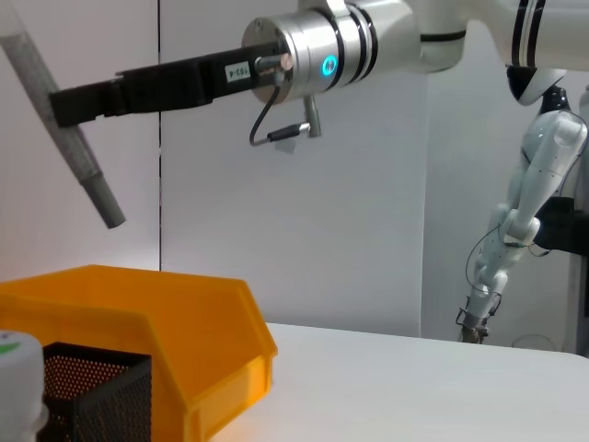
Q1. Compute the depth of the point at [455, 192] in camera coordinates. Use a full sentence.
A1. The distance between the lens and the point at [455, 192] is 2.64 meters.

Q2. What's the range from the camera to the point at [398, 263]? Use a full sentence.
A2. Measured from the camera, the point at [398, 263] is 0.81 meters away.

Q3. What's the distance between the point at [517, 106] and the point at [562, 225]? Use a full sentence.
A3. The direct distance between the point at [517, 106] and the point at [562, 225] works out to 0.91 meters.

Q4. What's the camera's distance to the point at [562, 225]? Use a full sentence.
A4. Along the camera's viewing axis, the point at [562, 225] is 1.84 meters out.

